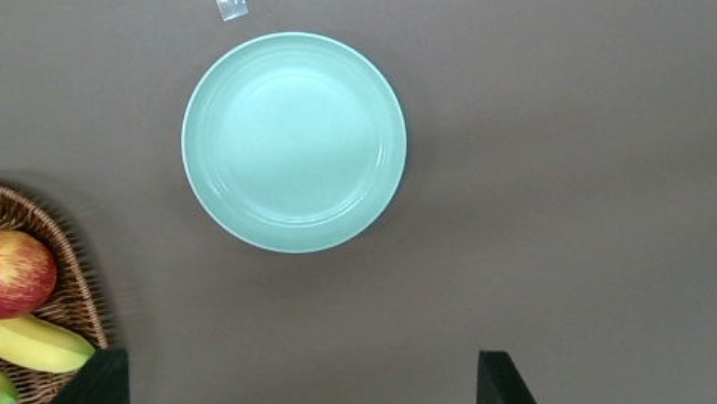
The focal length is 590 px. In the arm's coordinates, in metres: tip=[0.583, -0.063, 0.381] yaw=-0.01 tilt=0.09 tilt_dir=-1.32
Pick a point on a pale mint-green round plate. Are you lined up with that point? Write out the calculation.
Pale mint-green round plate: at (293, 125)
Going straight down, the gripper lands at: (321, 133)
Offset right in the image ≈ -0.025 m
Offset up in the image ≈ 0.008 m
Image right, in the arm's axes = (cos(yaw), sin(yaw)) = (cos(-0.01), sin(-0.01)) = (1.000, -0.010)
Image up, in the arm's axes = (-sin(yaw), cos(yaw)) = (0.010, 1.000)
Move = offset right * image right + offset up * image up = -0.025 * (1.000, -0.010) + 0.008 * (0.010, 1.000) = (-0.025, 0.008) m
Goal = tip + move = (0.583, -0.063) + (-0.025, 0.008) = (0.558, -0.055) m
Distance to move = sqrt((-0.025)^2 + 0.008^2) = 0.026 m
Lined up (within 0.02 m)? 0.026 >= 0.02, so no
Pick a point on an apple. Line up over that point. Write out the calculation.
Apple: at (5, 276)
Going straight down, the gripper lands at: (321, 133)
Offset right in the image ≈ -0.262 m
Offset up in the image ≈ -0.102 m
Image right, in the arm's axes = (cos(yaw), sin(yaw)) = (cos(-0.01), sin(-0.01)) = (1.000, -0.010)
Image up, in the arm's axes = (-sin(yaw), cos(yaw)) = (0.010, 1.000)
Move = offset right * image right + offset up * image up = -0.262 * (1.000, -0.010) + (-0.102) * (0.010, 1.000) = (-0.263, -0.099) m
Goal = tip + move = (0.583, -0.063) + (-0.263, -0.099) = (0.320, -0.162) m
Distance to move = sqrt((-0.263)^2 + (-0.099)^2) = 0.281 m
Lined up before moving (within 0.02 m)? 0.281 >= 0.02, so no
